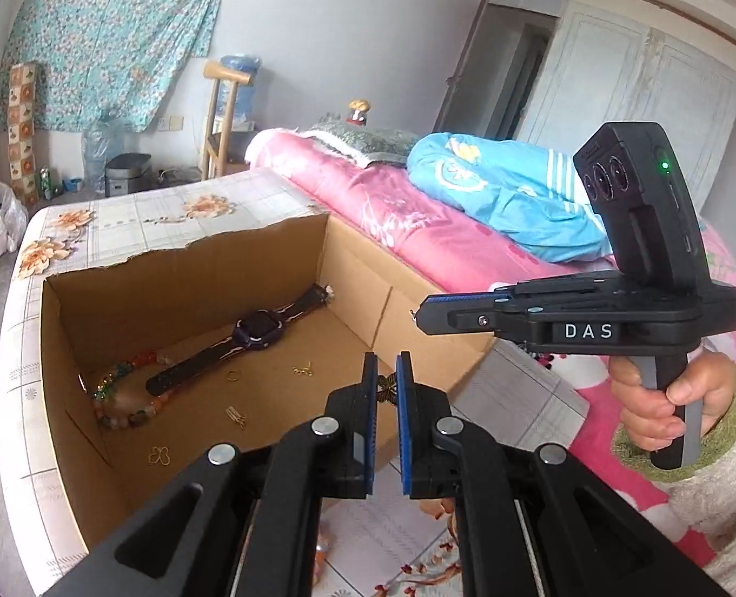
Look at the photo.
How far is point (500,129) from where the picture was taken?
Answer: approx. 3.07 metres
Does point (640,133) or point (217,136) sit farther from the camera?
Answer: point (217,136)
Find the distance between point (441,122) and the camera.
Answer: approx. 2.32 metres
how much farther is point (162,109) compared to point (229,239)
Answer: approx. 1.16 metres
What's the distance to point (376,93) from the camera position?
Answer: approx. 2.22 metres
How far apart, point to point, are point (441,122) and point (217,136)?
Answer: approx. 1.84 metres
